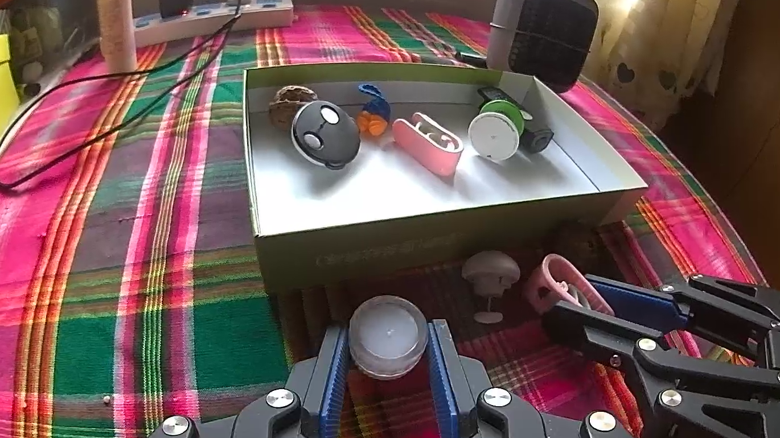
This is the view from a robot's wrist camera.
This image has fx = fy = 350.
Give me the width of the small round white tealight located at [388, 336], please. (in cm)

about 3 cm

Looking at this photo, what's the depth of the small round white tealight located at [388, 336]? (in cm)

about 11 cm

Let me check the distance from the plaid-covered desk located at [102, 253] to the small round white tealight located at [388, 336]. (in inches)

about 6 in

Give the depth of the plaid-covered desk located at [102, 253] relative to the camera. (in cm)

about 13 cm

